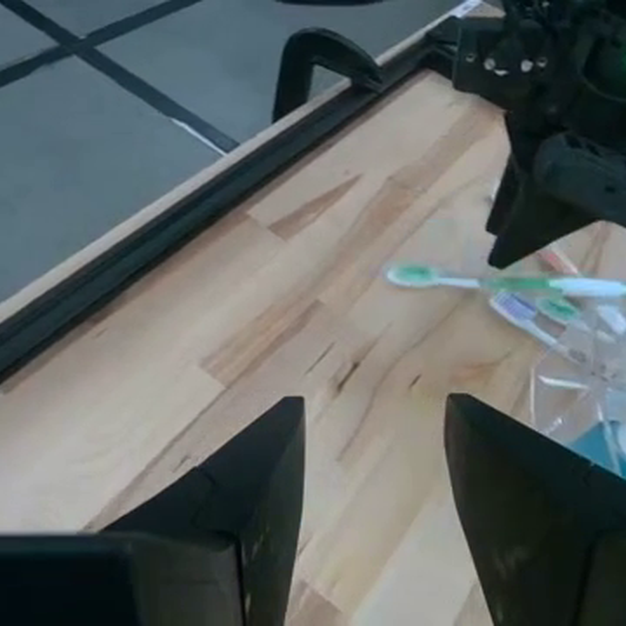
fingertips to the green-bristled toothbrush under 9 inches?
Nope.
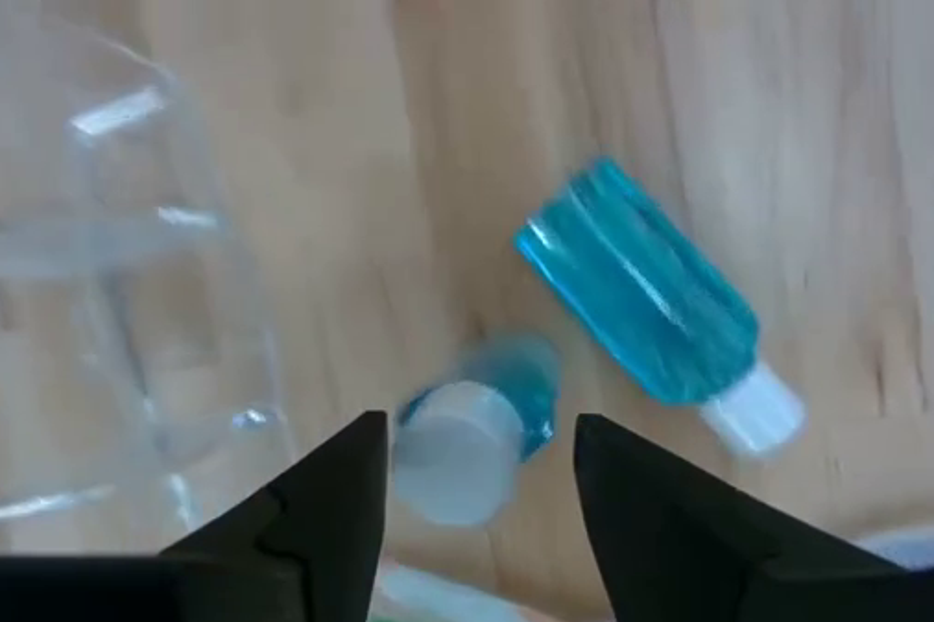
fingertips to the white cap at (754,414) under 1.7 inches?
Nope.
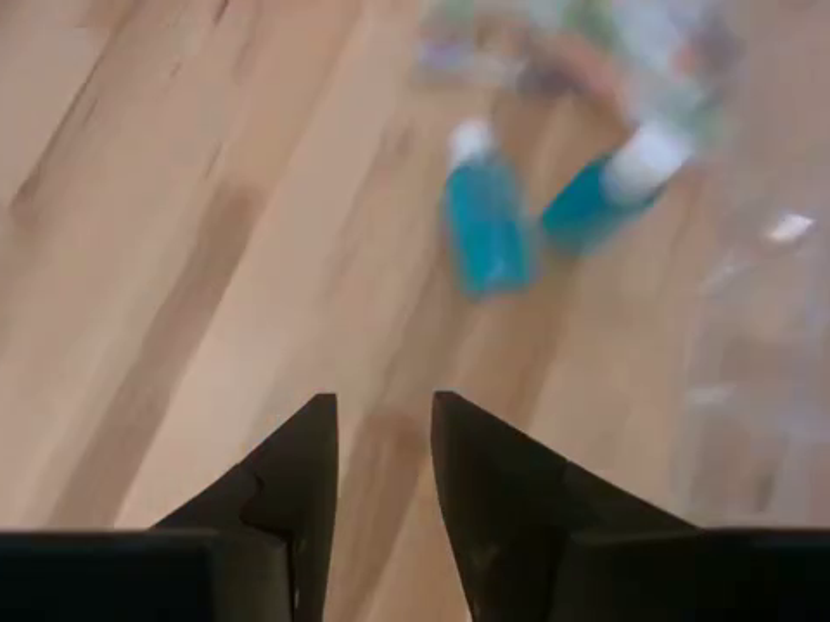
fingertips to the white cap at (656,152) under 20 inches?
Yep.
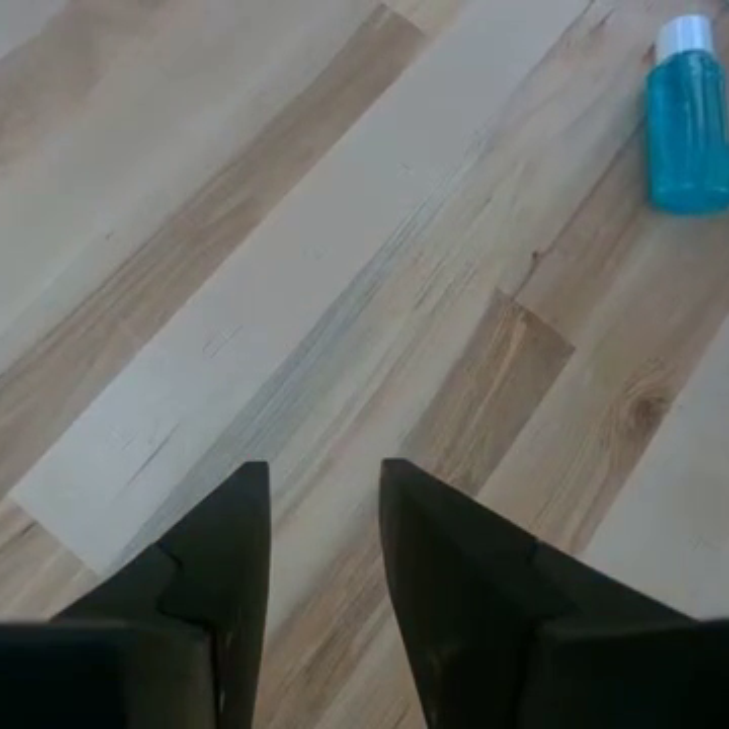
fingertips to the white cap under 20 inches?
Yep.
